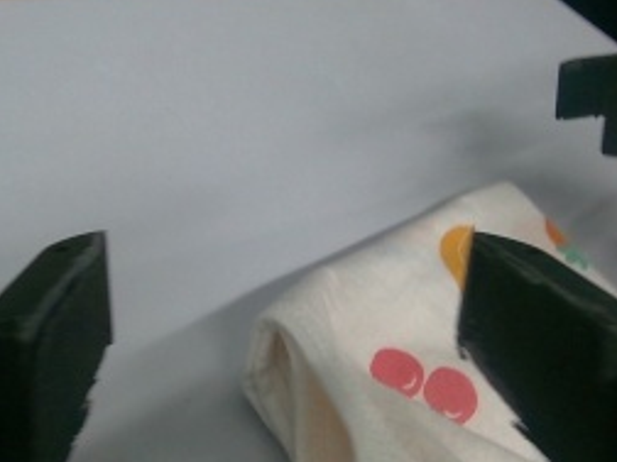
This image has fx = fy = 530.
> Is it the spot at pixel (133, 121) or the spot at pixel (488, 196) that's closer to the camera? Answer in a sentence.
Comparing how far the spot at pixel (133, 121) and the spot at pixel (488, 196) are from the camera, the nearer is the spot at pixel (133, 121).
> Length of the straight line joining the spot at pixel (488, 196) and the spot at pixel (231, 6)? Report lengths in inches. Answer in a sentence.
The distance from the spot at pixel (488, 196) to the spot at pixel (231, 6) is 6 inches.
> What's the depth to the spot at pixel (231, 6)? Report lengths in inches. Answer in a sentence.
The spot at pixel (231, 6) has a depth from the camera of 11 inches.
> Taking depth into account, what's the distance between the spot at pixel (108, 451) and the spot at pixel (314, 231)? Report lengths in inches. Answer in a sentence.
As the crow flies, the spot at pixel (108, 451) to the spot at pixel (314, 231) is 4 inches.
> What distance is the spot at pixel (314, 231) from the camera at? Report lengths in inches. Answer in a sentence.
Relative to the camera, the spot at pixel (314, 231) sits at a depth of 8 inches.
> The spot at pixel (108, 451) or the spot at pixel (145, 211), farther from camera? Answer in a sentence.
Of the spot at pixel (108, 451) and the spot at pixel (145, 211), the more distant from the viewpoint is the spot at pixel (145, 211).
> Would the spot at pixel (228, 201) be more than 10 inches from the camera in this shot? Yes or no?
no
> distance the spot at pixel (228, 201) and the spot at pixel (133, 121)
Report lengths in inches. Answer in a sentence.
From the spot at pixel (228, 201) to the spot at pixel (133, 121) it is 2 inches.
